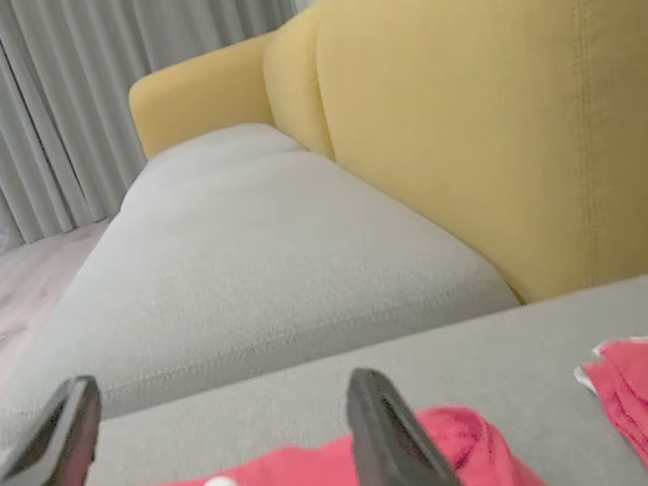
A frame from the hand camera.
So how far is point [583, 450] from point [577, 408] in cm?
~3.7 centimeters

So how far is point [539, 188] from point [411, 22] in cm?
~33.7 centimeters

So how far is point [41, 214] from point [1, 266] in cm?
~54.8 centimeters

